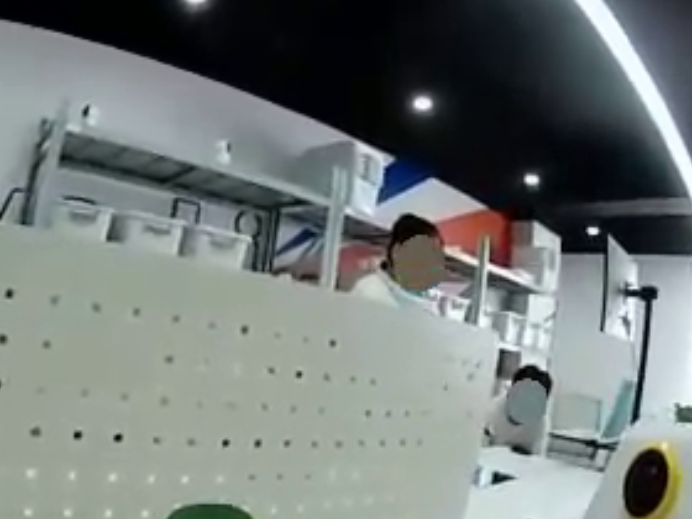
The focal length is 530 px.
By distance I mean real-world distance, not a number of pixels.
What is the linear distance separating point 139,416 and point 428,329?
0.27m

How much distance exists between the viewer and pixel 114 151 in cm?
219.5

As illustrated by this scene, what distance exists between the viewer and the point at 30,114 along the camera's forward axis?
90.61 inches

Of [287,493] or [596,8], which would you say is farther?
[596,8]

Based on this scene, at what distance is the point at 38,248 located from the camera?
25.1cm

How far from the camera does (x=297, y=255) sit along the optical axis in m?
3.39

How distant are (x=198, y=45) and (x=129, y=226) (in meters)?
1.45

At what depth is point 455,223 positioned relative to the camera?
15.263 ft

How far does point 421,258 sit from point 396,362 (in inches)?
57.70

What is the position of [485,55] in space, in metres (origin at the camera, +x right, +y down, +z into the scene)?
(0.936, -1.273, 3.058)

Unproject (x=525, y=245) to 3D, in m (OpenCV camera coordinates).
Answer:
(1.811, -0.171, 5.042)

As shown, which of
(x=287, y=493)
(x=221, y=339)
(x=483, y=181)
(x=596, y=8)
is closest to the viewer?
(x=221, y=339)

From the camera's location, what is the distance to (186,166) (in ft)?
7.89

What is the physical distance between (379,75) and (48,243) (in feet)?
10.90

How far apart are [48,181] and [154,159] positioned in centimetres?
57.9

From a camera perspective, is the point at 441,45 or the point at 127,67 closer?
the point at 127,67

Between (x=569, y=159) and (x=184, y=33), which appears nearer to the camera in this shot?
(x=184, y=33)

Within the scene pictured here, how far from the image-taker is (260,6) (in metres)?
2.69

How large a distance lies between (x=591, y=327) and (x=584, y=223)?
3.543ft

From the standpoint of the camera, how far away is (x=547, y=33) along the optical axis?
2753 millimetres

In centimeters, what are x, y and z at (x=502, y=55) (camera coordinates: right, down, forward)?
(104.4, -127.1, 303.0)

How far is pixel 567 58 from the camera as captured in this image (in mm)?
2942

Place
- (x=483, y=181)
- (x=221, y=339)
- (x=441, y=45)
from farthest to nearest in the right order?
(x=483, y=181) → (x=441, y=45) → (x=221, y=339)
